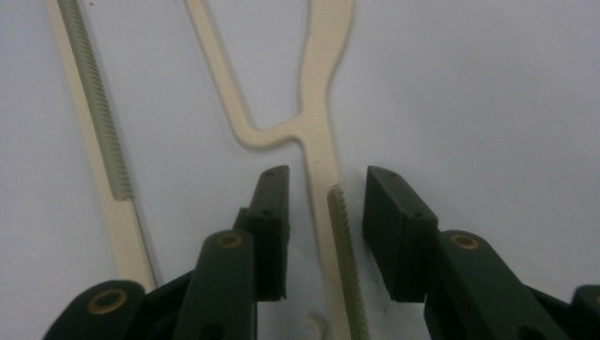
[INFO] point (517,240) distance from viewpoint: 103 mm
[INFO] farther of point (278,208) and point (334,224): point (334,224)
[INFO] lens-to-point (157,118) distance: 120 mm
